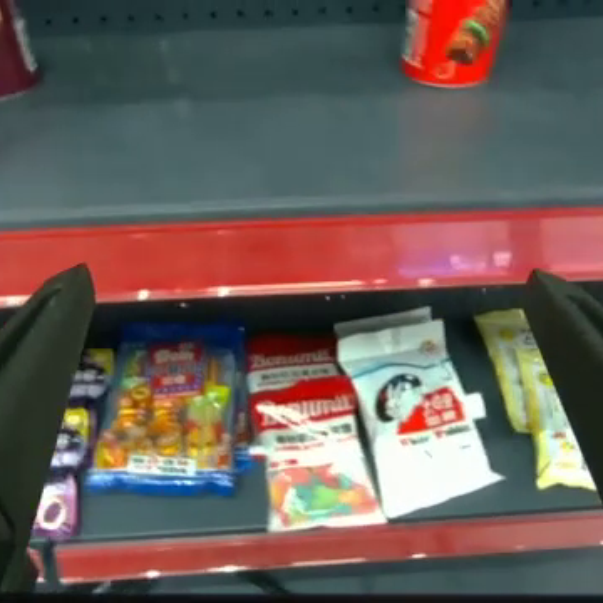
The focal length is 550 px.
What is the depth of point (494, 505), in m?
0.602
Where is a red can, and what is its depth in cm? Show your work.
Location: (451, 25)
Opposite edges: (404, 43), (498, 43)
Span in pixels = 498 - 404 = 94 px
Actual span ≈ 6.5 cm
Depth = focal length × actual span / span in pixels = 550 × 6.5 / 94 = 38.0 cm
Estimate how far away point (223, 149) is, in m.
0.340
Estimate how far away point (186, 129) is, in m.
0.360
